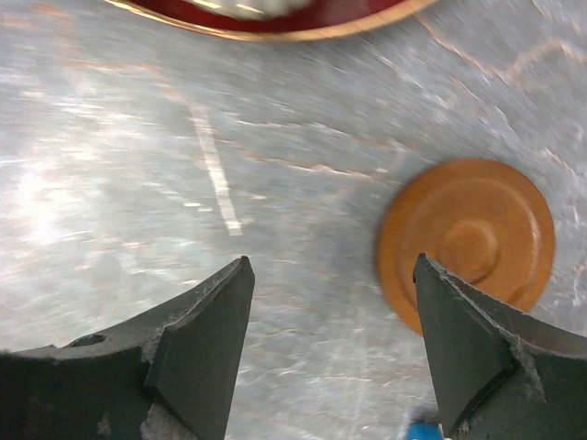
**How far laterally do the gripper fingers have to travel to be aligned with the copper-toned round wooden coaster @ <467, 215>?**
8cm right

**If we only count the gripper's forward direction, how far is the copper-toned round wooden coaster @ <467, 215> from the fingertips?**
~6cm

